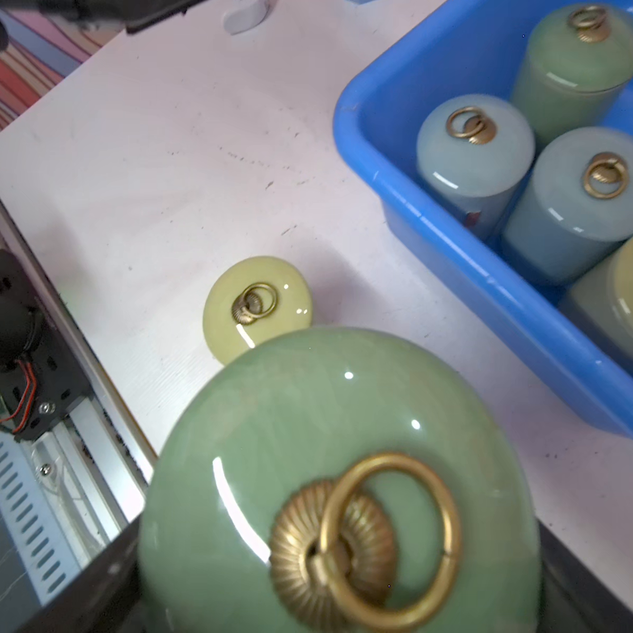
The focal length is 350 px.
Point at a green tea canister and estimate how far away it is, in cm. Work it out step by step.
Location: (318, 417)
Endpoints: (152, 479), (526, 479)
Apparent span = 526 - 152 = 374 px
True span ≈ 7.2 cm
Depth = focal length × true span / apparent span = 350 × 7.2 / 374 = 6.7 cm
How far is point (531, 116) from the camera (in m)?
0.297
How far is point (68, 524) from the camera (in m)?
0.306
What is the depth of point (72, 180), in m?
0.416
